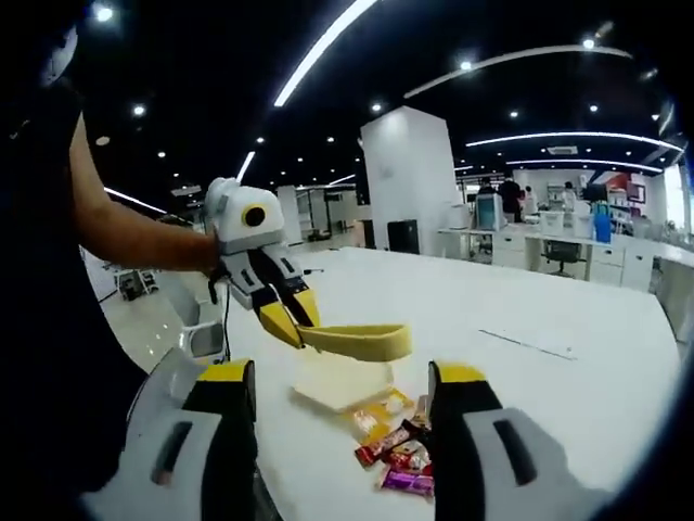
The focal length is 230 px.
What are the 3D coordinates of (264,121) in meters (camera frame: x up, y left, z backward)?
(2.238, 1.244, -2.944)

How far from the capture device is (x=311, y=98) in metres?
2.55

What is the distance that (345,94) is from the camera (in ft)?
8.41

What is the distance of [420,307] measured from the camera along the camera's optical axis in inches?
27.87

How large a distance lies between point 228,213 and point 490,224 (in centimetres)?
260.7

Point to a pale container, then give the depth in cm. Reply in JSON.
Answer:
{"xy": [336, 382], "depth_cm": 41.6}

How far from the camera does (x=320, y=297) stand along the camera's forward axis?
928mm

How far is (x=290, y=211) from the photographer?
590.1 cm

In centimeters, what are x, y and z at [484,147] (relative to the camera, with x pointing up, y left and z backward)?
(298.5, -362.2, -450.0)

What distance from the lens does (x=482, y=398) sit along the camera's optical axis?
64 mm

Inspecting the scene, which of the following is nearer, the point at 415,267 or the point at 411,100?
the point at 415,267

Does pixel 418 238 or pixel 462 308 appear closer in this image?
pixel 462 308

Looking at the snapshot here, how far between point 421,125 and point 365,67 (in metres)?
1.25

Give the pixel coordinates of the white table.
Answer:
(564, 315)

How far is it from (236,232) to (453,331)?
552 mm

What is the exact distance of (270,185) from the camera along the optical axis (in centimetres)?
577.4

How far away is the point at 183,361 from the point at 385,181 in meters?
3.43

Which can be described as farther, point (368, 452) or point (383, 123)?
point (383, 123)

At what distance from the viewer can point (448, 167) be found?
3158mm
